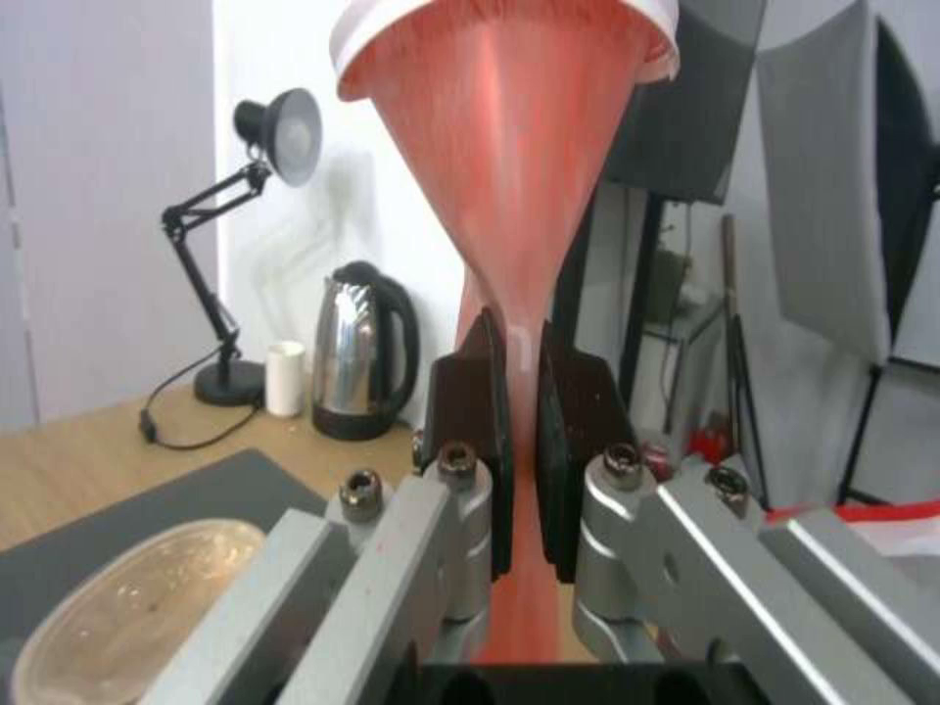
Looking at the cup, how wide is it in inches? roughly 3 inches
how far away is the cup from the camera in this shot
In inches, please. roughly 35 inches
